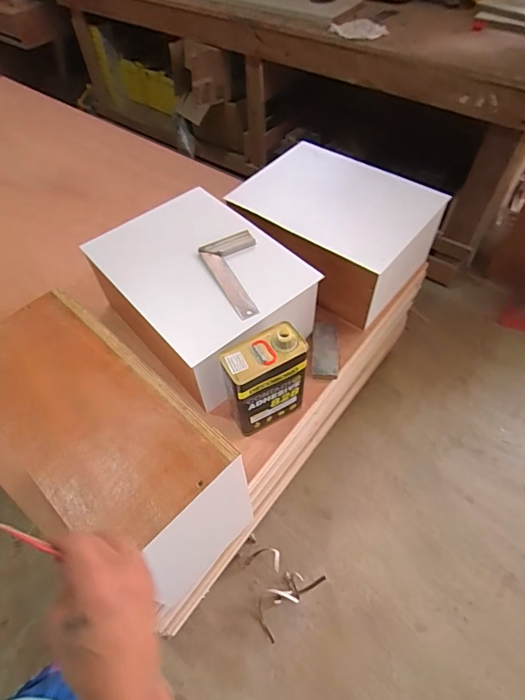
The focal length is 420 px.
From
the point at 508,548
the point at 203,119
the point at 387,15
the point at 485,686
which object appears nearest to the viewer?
the point at 485,686

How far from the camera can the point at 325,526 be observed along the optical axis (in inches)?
49.58

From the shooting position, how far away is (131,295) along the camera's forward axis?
101.7 cm

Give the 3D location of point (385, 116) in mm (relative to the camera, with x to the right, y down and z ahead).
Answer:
(473, -895, 1595)

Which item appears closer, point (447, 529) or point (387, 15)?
point (447, 529)

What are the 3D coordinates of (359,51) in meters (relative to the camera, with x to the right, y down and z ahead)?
(0.324, -0.993, 1.383)

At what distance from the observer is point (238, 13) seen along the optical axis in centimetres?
147.7

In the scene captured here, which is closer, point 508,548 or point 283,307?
point 283,307

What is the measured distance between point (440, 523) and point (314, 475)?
0.396 m

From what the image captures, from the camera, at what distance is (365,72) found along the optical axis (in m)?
1.443

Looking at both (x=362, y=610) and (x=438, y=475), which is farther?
(x=438, y=475)

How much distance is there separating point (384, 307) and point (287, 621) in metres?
0.887

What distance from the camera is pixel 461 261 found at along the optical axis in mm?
1680

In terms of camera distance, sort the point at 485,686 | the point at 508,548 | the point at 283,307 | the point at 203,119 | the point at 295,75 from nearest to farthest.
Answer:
1. the point at 283,307
2. the point at 485,686
3. the point at 508,548
4. the point at 295,75
5. the point at 203,119

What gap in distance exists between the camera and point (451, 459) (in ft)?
4.466

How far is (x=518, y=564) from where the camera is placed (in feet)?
3.925

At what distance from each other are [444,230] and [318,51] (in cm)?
79.3

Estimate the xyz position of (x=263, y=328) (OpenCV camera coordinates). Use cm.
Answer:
(0.3, -4.5, 86.1)

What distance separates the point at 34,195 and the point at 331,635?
1788 millimetres

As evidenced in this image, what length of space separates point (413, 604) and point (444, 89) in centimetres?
150.8

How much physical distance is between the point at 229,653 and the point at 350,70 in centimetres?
184.8

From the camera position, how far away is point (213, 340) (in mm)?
884

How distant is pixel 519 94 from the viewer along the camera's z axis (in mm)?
1153
